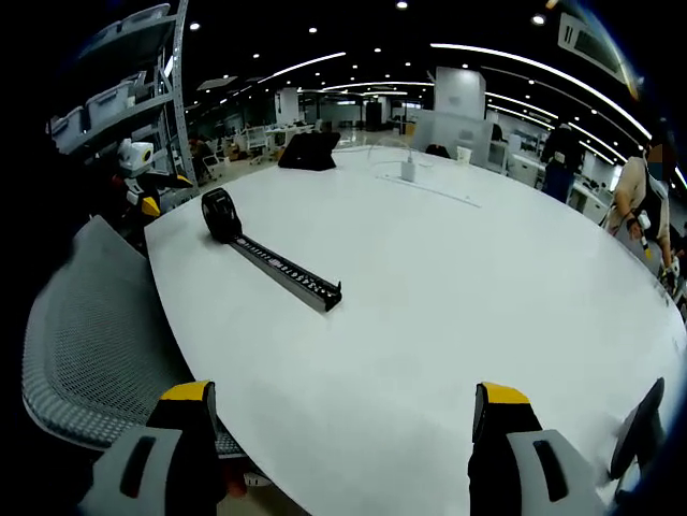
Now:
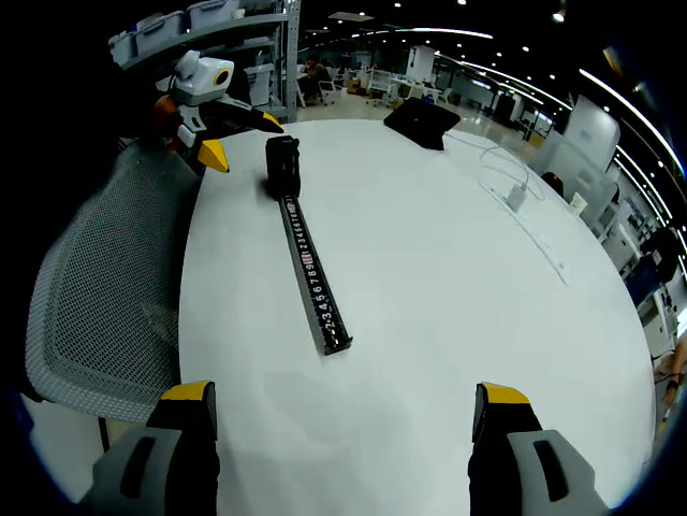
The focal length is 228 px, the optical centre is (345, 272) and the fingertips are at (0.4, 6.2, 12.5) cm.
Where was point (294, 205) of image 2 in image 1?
[243, 239]
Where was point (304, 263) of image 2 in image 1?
[274, 266]
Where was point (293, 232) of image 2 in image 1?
[253, 254]
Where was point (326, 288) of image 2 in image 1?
[301, 270]
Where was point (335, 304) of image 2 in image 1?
[315, 276]
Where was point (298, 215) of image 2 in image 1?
[250, 242]
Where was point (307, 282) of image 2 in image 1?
[284, 274]
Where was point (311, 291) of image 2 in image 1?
[291, 277]
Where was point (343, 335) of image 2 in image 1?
[332, 289]
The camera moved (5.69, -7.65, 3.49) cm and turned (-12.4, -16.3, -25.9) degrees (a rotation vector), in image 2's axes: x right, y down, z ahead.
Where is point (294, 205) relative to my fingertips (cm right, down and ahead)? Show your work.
Same point in image 1: (243, 239)
Lens distortion: too large to triangulate
Depth ~ 29.5 cm
Right of the camera ~ -6.9 cm
Down from the camera ~ -9.1 cm
Offset = (right, down, depth) - fingertips = (-6.9, -9.1, 29.5) - (0.4, 6.2, 12.5) = (-7.3, -15.3, 17.0) cm
If I closed now, would that point be between the fingertips? no
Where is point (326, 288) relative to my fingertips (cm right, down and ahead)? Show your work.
Same point in image 1: (301, 270)
Lens distortion: small
With the camera's turn undone = (301, 270) rotated by (12.4, 16.3, 25.9) degrees = (381, 217)
Disparity in y = 217 - 288 = -71 px
Pixels from centre = 217 - 272 = -55 px
Depth = (focal length * move down - pixels from centre * move ahead) / disparity = (228 * (-7.65) - (-55) * 3.49) / (-71) = (-1744.2 - (-191.95)) / (-71) = -1552.25 / (-71) = 21.9 cm
Right of the camera = (x - centre x) * depth / focal length = (326 - 345) * 21.9 / 228 = -1.8 cm
Down from the camera = (y - centre y) * depth / focal length = (288 - 272) * 21.9 / 228 = 1.5 cm
Offset = (right, down, depth) - fingertips = (-1.8, 1.5, 21.9) - (0.4, 6.2, 12.5) = (-2.2, -4.7, 9.4) cm
If I closed now, would that point be between the fingertips? no
